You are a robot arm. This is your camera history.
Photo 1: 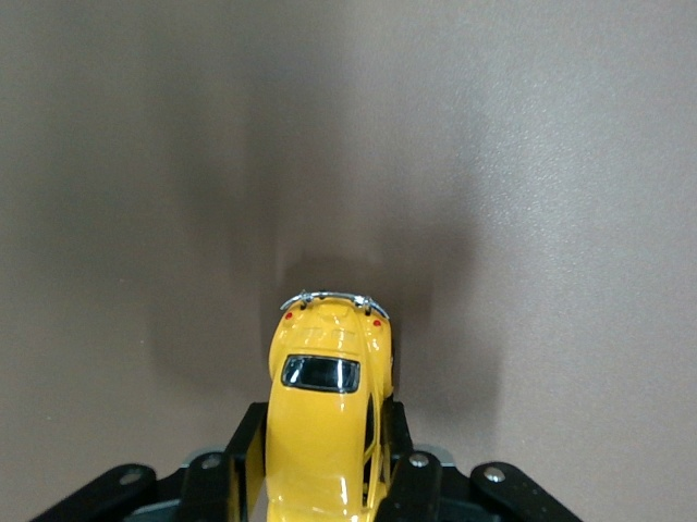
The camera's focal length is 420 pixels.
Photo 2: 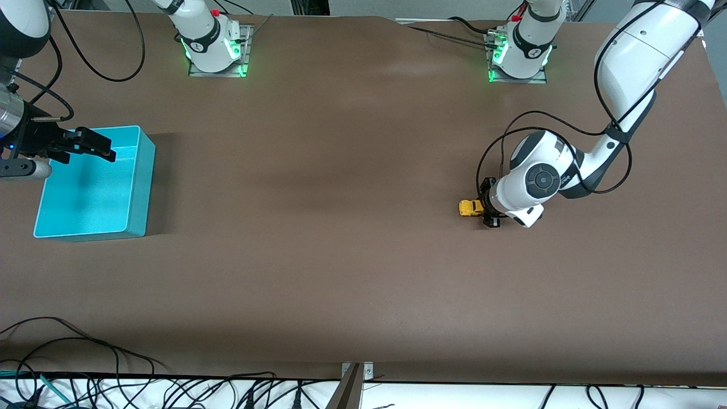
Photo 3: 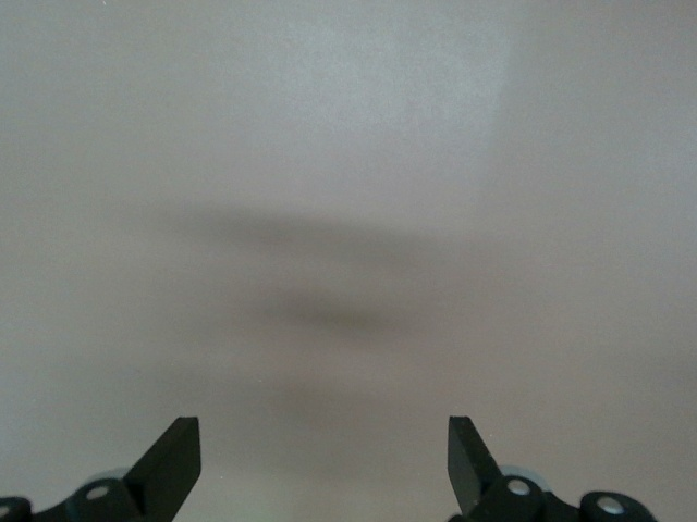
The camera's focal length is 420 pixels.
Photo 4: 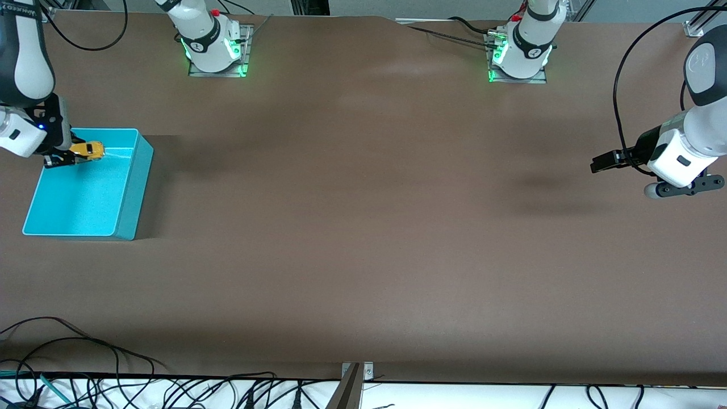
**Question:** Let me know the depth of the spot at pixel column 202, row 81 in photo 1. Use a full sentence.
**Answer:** The estimated depth of the spot at pixel column 202, row 81 in photo 1 from the camera is 16.0 cm.

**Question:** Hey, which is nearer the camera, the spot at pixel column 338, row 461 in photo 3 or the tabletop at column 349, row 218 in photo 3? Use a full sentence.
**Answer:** Of the spot at pixel column 338, row 461 in photo 3 and the tabletop at column 349, row 218 in photo 3, the camera is closer to the tabletop at column 349, row 218 in photo 3.

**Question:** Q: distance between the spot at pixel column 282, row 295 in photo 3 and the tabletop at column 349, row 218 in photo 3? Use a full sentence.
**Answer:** A string stretched from the spot at pixel column 282, row 295 in photo 3 to the tabletop at column 349, row 218 in photo 3 would measure 11.3 cm.

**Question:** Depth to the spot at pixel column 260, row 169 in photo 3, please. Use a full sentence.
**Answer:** The distance from the camera to the spot at pixel column 260, row 169 in photo 3 is 42.9 cm.

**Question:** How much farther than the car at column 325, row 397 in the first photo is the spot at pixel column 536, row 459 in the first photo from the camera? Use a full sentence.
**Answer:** The camera's distance to the spot at pixel column 536, row 459 in the first photo is greater than its distance to the car at column 325, row 397 in the first photo by 3.0 cm.

